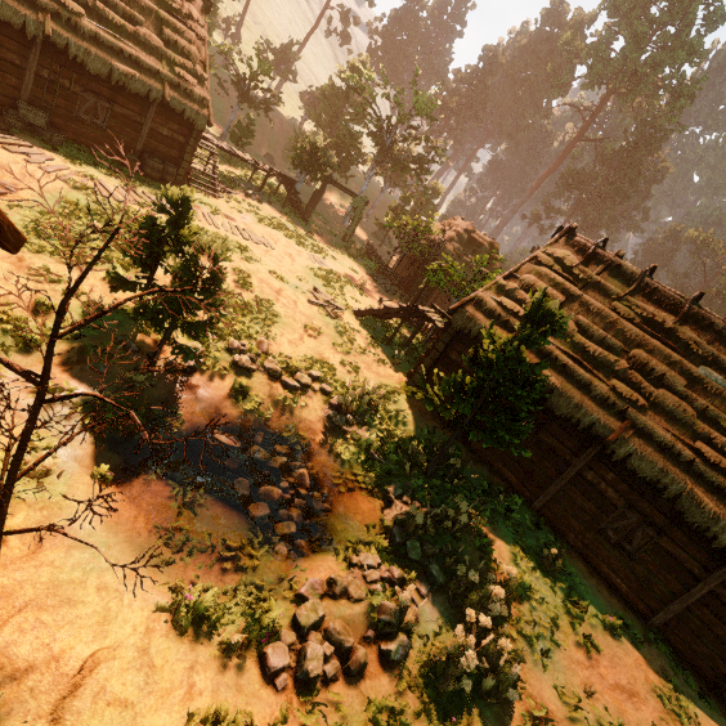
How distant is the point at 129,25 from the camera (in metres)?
16.9

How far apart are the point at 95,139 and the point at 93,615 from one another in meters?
19.2

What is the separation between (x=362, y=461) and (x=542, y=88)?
71.1 m

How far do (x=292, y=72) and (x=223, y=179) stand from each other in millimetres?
35212

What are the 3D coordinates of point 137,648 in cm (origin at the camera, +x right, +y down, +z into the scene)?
(-302, 384, 566)

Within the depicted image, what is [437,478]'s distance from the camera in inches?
494

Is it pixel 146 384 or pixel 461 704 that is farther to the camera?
pixel 146 384

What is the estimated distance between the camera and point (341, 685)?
264 inches

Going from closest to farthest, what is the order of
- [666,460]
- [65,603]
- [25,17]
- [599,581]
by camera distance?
[65,603] < [666,460] < [599,581] < [25,17]

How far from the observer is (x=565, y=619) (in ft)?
31.9

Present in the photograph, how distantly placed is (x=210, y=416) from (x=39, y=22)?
15114mm

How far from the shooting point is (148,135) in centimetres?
1891

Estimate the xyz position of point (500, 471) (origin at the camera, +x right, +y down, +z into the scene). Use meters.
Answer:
(4.56, 3.60, 13.37)

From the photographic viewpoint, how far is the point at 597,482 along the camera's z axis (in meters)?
11.6

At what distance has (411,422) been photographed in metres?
13.8

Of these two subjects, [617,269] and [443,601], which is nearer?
[443,601]

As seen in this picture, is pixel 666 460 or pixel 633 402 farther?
pixel 633 402

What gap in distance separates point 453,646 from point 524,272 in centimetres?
1206

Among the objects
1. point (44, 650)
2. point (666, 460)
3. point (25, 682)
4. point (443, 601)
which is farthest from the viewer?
point (666, 460)

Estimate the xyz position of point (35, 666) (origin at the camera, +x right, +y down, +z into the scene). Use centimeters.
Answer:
(-390, 363, 509)

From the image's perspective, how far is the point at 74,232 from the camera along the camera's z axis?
40.8 feet

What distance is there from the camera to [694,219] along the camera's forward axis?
245 feet

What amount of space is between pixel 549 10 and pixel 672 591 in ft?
254
